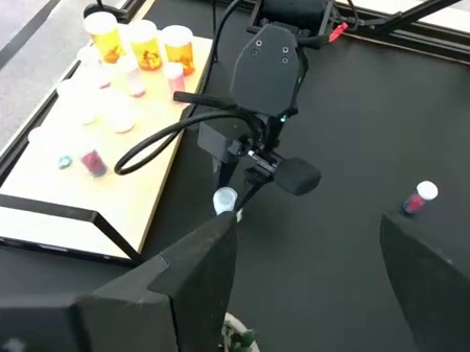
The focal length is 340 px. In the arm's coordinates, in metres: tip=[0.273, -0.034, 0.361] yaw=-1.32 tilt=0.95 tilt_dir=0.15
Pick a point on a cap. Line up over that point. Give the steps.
Cap: pixel (426, 188)
Spot straight below the gripper: (256, 333)
Error right in the image ≈ 0.233 m
Error up in the image ≈ 0.192 m
Image right, in the arm's axes = (cos(yaw), sin(yaw)) = (cos(-1.32), sin(-1.32)) = (0.248, -0.969)
Image up, in the arm's axes = (-sin(yaw), cos(yaw)) = (0.969, 0.248)
Move = error right × image right + error up × image up = 0.233 × (0.248, -0.969) + 0.192 × (0.969, 0.248) = (0.244, -0.178) m
Goal = tip + move = (0.273, -0.034) + (0.244, -0.178) = (0.517, -0.212) m
Length of the move = √(0.244² + (-0.178)²) = 0.302 m
Lined up to begin with (within 0.02 m)? 0.302 ≥ 0.02, so no
